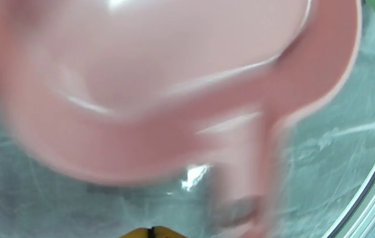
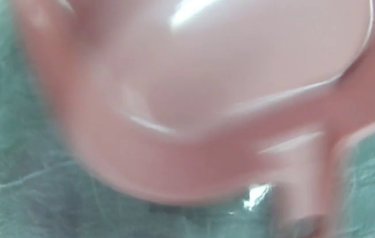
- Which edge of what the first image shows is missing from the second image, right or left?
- right
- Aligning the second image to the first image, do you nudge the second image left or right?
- left
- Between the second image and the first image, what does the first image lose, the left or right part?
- left
